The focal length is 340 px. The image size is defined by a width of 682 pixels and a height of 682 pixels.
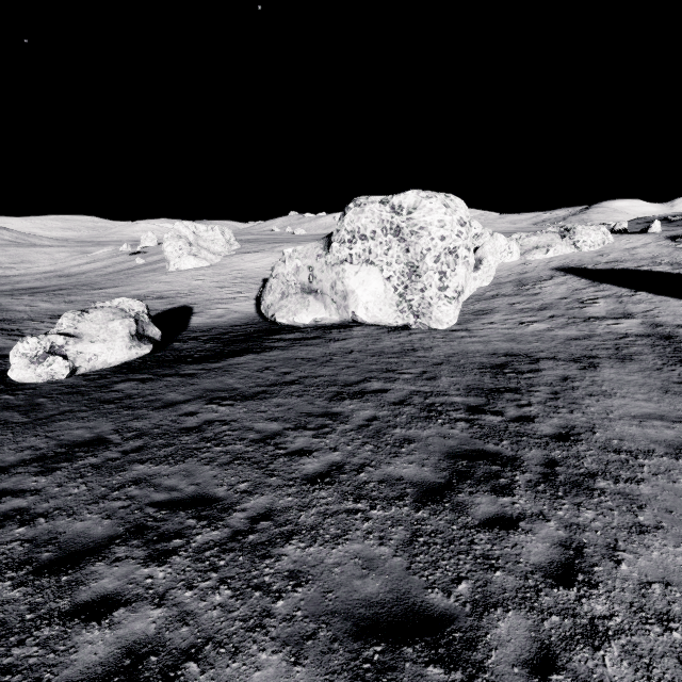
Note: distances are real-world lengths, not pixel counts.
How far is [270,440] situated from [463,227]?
1450cm

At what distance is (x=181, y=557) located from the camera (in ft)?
16.4

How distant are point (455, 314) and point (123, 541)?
1660cm

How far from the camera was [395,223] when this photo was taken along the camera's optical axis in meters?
17.3

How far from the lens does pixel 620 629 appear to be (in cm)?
395

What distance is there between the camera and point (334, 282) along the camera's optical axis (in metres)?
19.2

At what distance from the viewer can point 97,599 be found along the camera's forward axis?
441cm

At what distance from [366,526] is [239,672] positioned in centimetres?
248

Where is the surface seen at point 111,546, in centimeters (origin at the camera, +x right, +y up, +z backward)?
(-353, -315, -524)

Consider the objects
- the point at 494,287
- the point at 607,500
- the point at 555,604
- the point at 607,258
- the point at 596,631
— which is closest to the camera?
the point at 596,631

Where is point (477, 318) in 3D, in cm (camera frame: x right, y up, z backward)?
(828, 138, -2061)

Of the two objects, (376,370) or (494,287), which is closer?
(376,370)

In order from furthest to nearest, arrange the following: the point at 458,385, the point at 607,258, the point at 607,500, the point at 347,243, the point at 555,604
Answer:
the point at 607,258
the point at 347,243
the point at 458,385
the point at 607,500
the point at 555,604

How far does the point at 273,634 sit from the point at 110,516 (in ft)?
12.2

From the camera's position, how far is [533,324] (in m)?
18.3

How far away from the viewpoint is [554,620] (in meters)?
4.05

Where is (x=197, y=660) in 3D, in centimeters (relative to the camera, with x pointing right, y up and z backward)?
(-156, -348, -372)

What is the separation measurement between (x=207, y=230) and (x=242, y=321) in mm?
46464

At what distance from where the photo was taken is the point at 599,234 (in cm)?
3394

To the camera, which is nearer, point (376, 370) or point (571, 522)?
point (571, 522)

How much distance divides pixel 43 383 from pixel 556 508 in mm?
16804

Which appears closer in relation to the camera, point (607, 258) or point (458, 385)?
point (458, 385)

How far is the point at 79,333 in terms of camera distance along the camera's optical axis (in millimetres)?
14641
